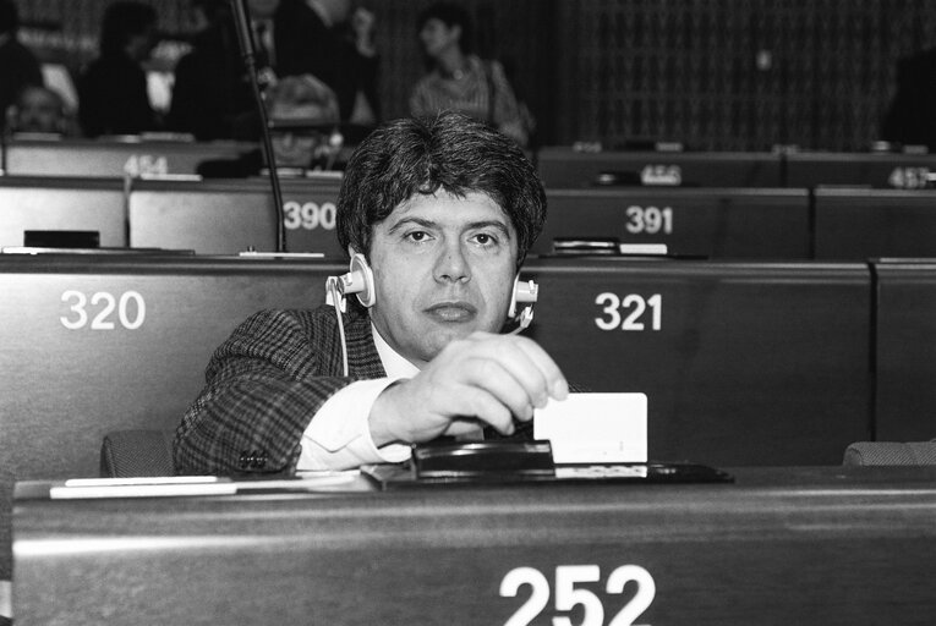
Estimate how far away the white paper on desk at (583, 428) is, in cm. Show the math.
Endpoints: (532, 427), (647, 427)
Real size ≈ 8.0 cm
Size in pixels = 647 - 532 = 115 px
Focal length ≈ 2310 px
Distance from the camera = focal length * real size / size in pixels = 2310 * 8.0 / 115 = 160.7 cm
